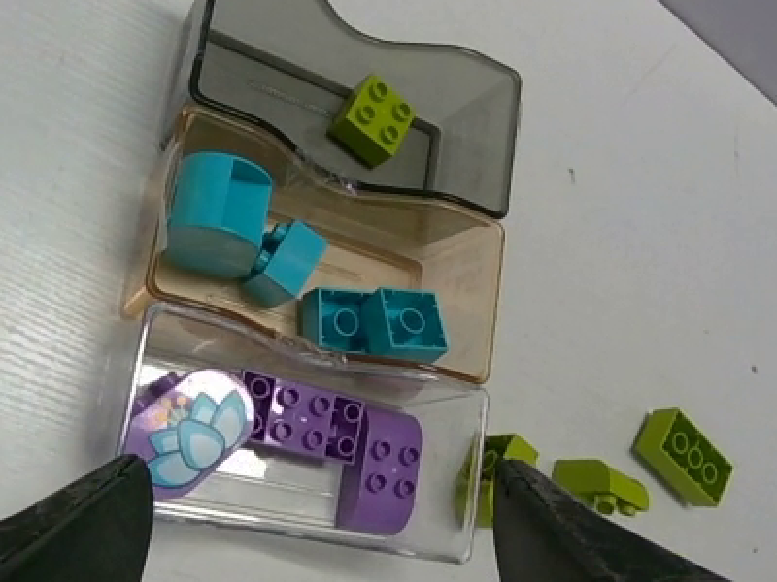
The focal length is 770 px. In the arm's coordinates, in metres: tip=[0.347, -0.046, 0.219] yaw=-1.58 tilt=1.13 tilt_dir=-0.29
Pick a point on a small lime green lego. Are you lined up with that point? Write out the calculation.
Small lime green lego: pixel (669, 445)
Going straight down, the gripper lands at: (94, 499)
Gap right in the image ≈ 0.337 m
Gap up in the image ≈ 0.037 m
Image right, in the arm's axes = (cos(yaw), sin(yaw)) = (cos(-1.58), sin(-1.58)) = (-0.009, -1.000)
Image up, in the arm's axes = (-sin(yaw), cos(yaw)) = (1.000, -0.009)
Move = gap right × image right + gap up × image up = 0.337 × (-0.009, -1.000) + 0.037 × (1.000, -0.009) = (0.034, -0.337) m
Goal = tip + move = (0.347, -0.046) + (0.034, -0.337) = (0.381, -0.383) m
Distance to move = √(0.034² + (-0.337)²) = 0.339 m
Lined up (within 0.02 m)? 0.339 ≥ 0.02, so no
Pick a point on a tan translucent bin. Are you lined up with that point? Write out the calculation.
Tan translucent bin: pixel (397, 241)
Going straight down, the gripper lands at: (94, 499)
Gap right in the image ≈ 0.141 m
Gap up in the image ≈ 0.134 m
Image right, in the arm's axes = (cos(yaw), sin(yaw)) = (cos(-1.58), sin(-1.58)) = (-0.009, -1.000)
Image up, in the arm's axes = (-sin(yaw), cos(yaw)) = (1.000, -0.009)
Move = gap right × image right + gap up × image up = 0.141 × (-0.009, -1.000) + 0.134 × (1.000, -0.009) = (0.133, -0.142) m
Goal = tip + move = (0.347, -0.046) + (0.133, -0.142) = (0.480, -0.188) m
Distance to move = √(0.133² + (-0.142)²) = 0.195 m
Lined up (within 0.02 m)? 0.195 ≥ 0.02, so no
